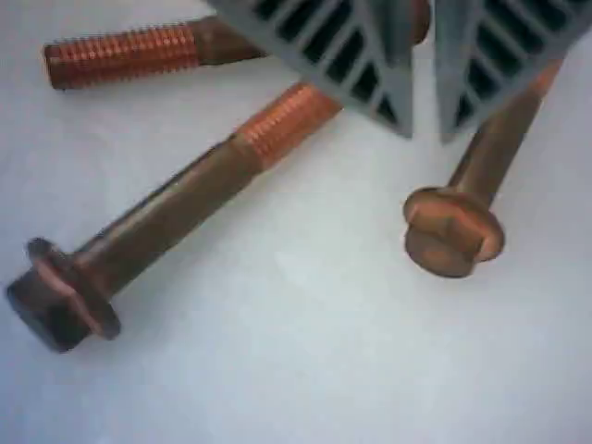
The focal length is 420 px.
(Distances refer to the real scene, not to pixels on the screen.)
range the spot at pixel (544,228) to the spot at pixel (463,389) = 8.1 centimeters
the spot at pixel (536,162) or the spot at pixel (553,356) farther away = the spot at pixel (553,356)
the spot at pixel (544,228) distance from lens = 16.7 centimeters
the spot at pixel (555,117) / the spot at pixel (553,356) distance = 10.3 centimeters
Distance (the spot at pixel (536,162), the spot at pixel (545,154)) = 0.4 centimeters
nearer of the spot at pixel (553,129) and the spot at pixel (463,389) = the spot at pixel (553,129)
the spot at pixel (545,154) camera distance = 15.9 centimeters
